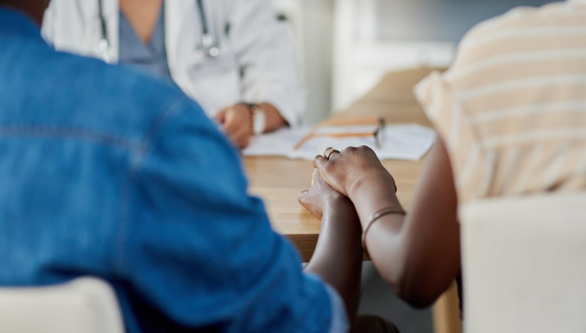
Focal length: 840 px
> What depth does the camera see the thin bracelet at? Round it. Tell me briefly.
The thin bracelet sits 1.11 meters from the camera.
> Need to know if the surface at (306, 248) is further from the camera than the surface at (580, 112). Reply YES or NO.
YES
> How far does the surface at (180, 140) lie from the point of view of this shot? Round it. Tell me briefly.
Seen from the camera, the surface at (180, 140) lies at a depth of 0.87 meters.
